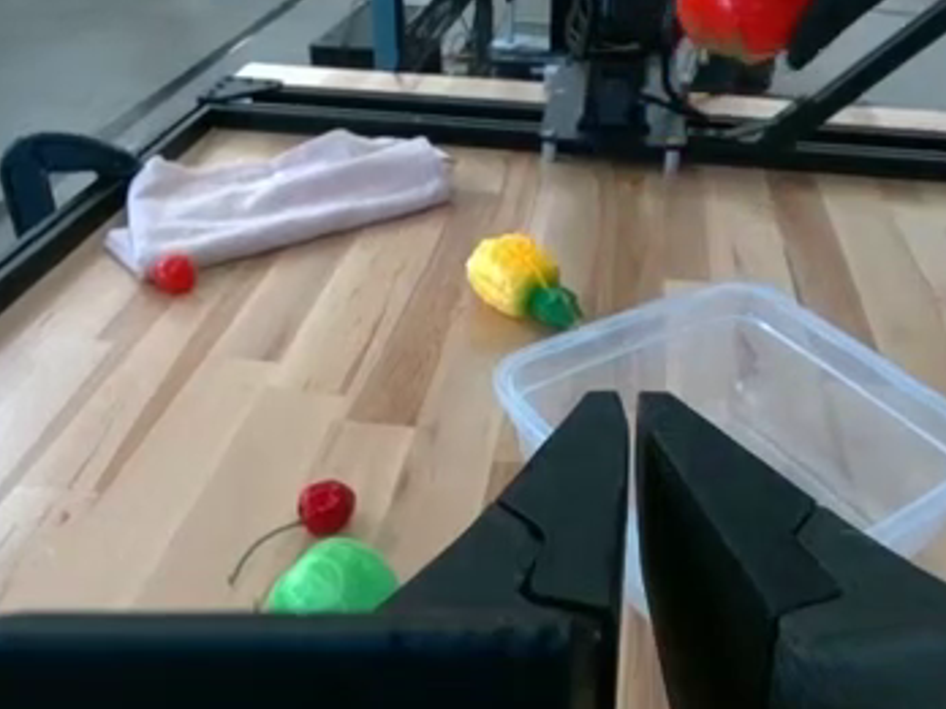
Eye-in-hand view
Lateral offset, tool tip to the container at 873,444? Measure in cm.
right 13.8

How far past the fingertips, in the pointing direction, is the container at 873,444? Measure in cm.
27.4

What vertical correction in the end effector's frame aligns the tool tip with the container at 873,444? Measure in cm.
down 16.1

